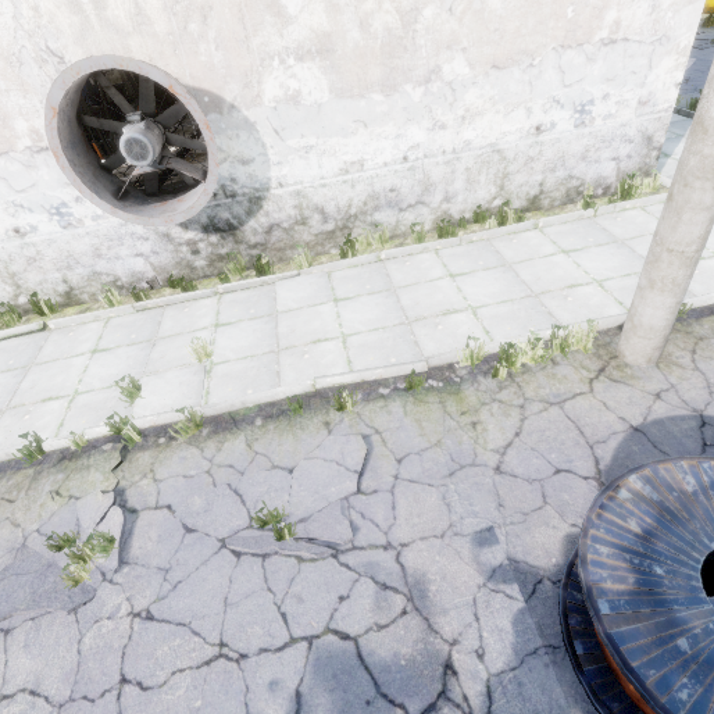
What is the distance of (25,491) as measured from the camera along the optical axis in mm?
5359

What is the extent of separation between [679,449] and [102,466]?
255 inches

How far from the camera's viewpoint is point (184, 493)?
4.96 m

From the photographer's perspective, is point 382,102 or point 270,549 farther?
point 382,102

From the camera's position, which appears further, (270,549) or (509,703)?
(270,549)

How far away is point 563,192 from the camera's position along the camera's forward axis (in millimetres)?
8739

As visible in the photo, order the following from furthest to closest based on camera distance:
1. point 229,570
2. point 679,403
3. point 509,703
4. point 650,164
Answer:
point 650,164
point 679,403
point 229,570
point 509,703

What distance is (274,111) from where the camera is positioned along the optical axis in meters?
7.22

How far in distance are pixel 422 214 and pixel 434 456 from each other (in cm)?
538

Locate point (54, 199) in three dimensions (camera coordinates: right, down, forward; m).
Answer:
(-4.84, -2.51, 7.54)

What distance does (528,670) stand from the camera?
3.18m

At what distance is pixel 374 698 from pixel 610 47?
9.49 meters

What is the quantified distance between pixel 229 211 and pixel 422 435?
5.44m

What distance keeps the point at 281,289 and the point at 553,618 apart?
6.31 metres

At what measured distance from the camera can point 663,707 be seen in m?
2.25

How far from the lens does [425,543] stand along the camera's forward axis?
407cm

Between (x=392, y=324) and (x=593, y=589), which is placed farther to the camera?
(x=392, y=324)

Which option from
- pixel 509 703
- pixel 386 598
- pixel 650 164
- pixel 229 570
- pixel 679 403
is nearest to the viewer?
pixel 509 703

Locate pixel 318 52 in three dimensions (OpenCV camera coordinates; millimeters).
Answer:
(-541, -4444, 6843)

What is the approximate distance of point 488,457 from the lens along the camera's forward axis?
15.4 feet

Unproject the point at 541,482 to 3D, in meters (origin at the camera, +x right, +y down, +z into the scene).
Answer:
(1.87, 1.28, 4.36)

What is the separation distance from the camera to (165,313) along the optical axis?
802 cm

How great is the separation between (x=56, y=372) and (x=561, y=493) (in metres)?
7.38
